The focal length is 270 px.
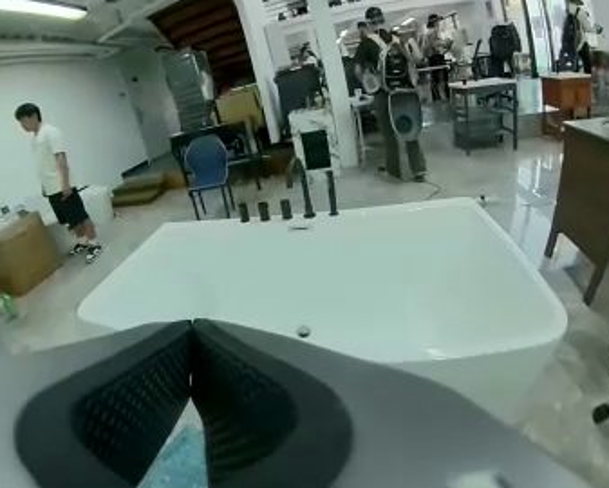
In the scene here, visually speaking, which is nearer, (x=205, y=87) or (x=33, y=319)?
(x=33, y=319)

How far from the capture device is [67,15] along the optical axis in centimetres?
135.4

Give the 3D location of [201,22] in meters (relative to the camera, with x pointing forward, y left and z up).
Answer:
(3.018, 1.269, 3.242)

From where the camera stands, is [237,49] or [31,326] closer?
[31,326]

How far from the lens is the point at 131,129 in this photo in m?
3.925

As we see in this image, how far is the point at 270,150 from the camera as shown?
3447 millimetres

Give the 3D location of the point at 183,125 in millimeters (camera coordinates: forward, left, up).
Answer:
(3326, 1618, 1654)

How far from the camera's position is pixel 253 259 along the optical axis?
1.289 metres

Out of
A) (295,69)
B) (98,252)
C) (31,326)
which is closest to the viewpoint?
(31,326)

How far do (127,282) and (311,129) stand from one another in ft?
7.794

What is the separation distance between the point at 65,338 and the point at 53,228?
5.059ft

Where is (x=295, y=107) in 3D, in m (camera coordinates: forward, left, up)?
(3.284, 0.031, 1.703)

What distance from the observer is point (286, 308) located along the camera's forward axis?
52.94 inches

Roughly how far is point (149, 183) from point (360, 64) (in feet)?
10.392

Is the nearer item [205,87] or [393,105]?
[393,105]

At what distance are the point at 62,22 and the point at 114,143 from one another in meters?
2.135

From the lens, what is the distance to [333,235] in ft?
3.962

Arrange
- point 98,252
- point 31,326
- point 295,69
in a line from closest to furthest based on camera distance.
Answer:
point 31,326 → point 98,252 → point 295,69

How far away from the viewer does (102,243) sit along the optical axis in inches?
95.61

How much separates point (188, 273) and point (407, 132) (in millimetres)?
2228

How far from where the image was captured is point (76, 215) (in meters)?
1.949

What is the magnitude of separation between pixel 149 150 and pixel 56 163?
2990mm

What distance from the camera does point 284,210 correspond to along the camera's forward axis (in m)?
1.233
